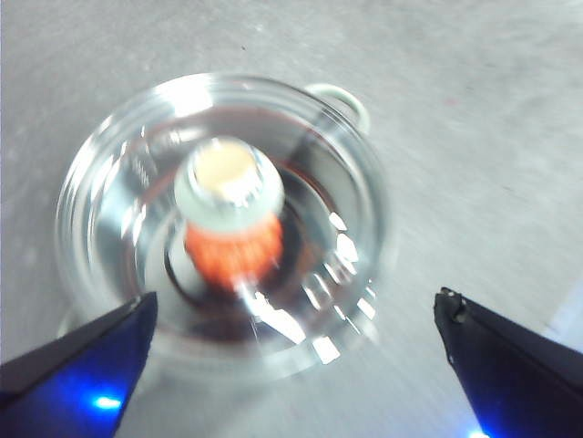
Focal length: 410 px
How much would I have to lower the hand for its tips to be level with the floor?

29.6 cm.

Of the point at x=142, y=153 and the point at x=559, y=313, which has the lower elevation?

The point at x=559, y=313.

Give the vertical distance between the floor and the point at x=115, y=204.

11.6 cm.

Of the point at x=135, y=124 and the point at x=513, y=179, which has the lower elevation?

The point at x=513, y=179.

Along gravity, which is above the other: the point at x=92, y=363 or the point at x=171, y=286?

The point at x=92, y=363.

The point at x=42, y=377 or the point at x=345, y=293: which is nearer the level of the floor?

The point at x=345, y=293.

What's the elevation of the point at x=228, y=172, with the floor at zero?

19.4 cm.

